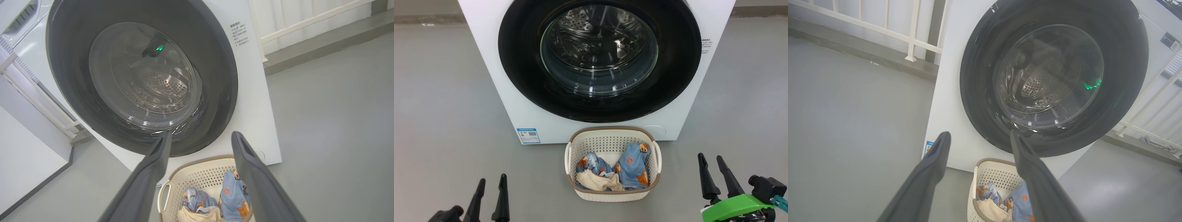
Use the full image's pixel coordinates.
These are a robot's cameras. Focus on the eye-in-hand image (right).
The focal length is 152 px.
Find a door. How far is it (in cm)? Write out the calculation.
Location: (979, 92)
Opposite edges: (959, 78), (1144, 78)
Apparent size = 1144 − 959 = 185 px
Physical size ≈ 47.8 cm
Depth = focal length × physical size ÷ apparent size = 152 × 47.8 ÷ 185 = 39.3 cm
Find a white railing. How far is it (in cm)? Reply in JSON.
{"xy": [911, 36], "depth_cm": 117.6}
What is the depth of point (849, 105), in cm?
72.6
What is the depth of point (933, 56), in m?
1.298
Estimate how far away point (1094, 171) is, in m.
1.053
